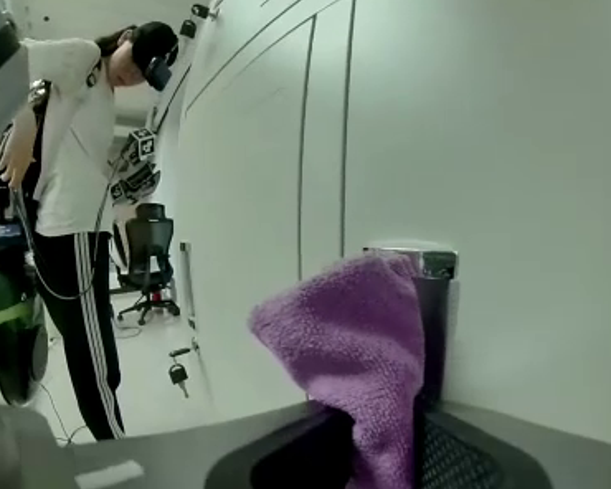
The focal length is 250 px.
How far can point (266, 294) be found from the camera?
0.173 m

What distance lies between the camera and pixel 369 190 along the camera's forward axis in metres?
0.106

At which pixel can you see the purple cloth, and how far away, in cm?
[357, 389], 8.0 cm

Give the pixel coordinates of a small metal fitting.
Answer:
(428, 261)

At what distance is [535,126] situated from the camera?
0.054 meters

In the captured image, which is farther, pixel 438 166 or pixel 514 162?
pixel 438 166

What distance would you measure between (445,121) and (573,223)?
0.058m

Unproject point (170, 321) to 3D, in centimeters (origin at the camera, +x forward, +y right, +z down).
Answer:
(295.6, -165.5, 86.1)

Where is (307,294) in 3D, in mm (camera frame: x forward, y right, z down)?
(96, 1, 19)

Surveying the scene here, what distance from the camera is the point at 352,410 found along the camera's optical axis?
0.256 ft

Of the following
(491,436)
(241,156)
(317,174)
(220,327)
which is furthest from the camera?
(220,327)

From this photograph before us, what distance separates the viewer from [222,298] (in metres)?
0.234

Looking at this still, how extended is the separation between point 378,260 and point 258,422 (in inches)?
3.00

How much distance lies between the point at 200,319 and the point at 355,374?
256mm

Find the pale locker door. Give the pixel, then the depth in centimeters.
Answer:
[608,187], 3.7 centimeters

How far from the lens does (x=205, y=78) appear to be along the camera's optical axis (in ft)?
0.943

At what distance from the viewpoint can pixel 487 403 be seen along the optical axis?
2.53 inches

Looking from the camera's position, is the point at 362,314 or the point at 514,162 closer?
the point at 514,162

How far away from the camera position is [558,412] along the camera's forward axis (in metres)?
0.043
